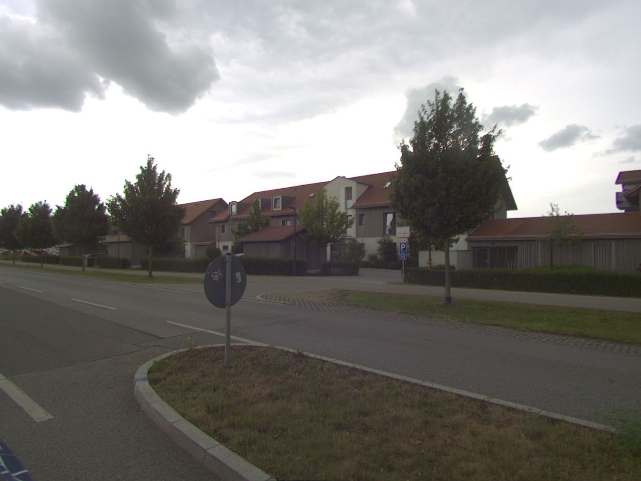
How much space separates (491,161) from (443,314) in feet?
14.0

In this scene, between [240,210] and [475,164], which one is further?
[240,210]

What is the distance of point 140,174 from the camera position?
24.3 meters

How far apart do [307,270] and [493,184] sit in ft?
47.4

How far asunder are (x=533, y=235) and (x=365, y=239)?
48.8ft

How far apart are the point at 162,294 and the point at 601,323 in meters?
12.9

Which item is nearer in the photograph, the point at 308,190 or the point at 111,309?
the point at 111,309

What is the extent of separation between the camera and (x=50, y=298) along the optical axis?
11987 millimetres

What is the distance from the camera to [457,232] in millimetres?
12244

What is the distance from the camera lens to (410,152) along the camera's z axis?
11.7m

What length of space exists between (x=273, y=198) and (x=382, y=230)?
814 inches

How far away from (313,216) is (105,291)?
15.0 metres

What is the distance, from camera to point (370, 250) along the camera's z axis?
131 feet

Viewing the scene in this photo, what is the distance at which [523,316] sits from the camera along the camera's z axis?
1068 cm

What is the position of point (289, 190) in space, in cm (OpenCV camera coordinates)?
(-427, -660, 5447)

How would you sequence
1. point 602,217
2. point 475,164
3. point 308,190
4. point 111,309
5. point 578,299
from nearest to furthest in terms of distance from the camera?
point 111,309, point 475,164, point 578,299, point 602,217, point 308,190

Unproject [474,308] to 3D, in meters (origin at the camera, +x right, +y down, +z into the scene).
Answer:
(4.58, 1.95, 12.10)

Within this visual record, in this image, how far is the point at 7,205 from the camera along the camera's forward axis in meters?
57.0

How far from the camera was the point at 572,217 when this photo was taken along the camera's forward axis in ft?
108

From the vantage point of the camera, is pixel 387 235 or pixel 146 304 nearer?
pixel 146 304

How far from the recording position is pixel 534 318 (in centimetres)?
1007

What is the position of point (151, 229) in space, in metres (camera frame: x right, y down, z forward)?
(-10.47, -0.67, 24.31)

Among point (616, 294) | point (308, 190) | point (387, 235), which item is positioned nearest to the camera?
point (616, 294)
